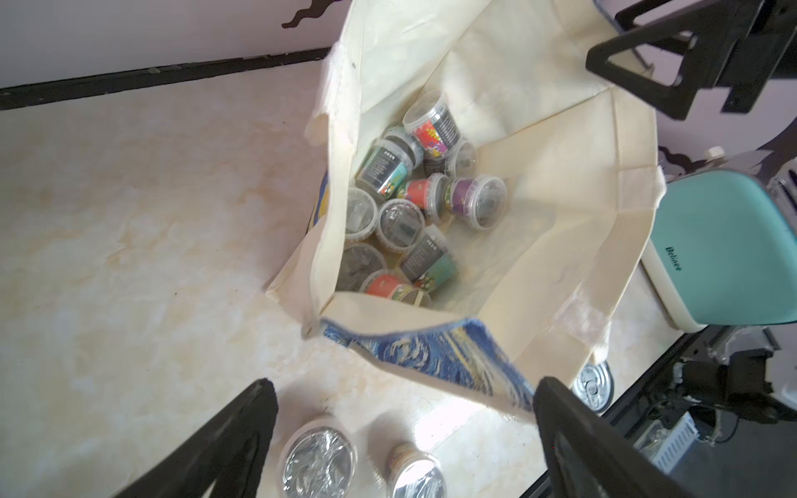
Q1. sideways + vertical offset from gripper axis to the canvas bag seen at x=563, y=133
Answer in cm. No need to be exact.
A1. Right by 18 centimetres, up by 5 centimetres.

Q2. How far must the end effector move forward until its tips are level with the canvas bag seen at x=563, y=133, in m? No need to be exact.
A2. Approximately 0.27 metres.

